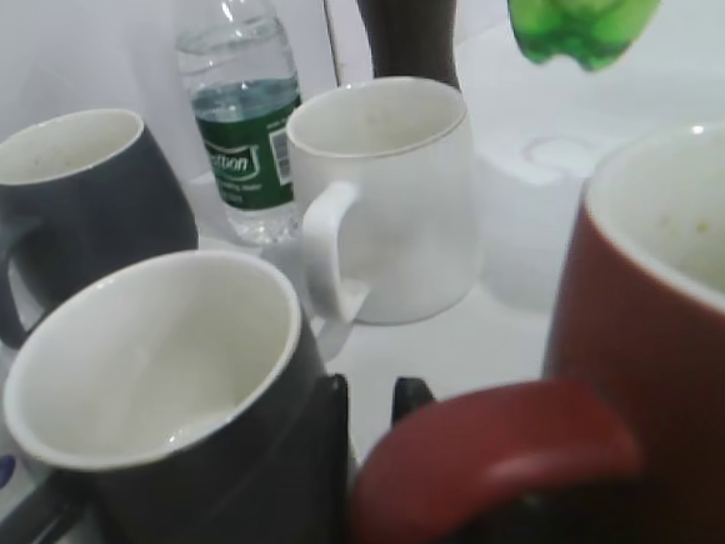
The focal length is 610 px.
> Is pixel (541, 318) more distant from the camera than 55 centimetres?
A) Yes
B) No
B)
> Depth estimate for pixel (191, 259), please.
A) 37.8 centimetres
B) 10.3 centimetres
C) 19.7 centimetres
C)
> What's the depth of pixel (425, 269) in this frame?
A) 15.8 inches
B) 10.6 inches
B)
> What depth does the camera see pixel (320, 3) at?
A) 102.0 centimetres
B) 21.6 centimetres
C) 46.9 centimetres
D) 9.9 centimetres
C)
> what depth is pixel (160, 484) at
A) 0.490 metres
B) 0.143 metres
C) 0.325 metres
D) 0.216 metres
B)
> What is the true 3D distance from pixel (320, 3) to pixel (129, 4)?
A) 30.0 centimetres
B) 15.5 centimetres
B)
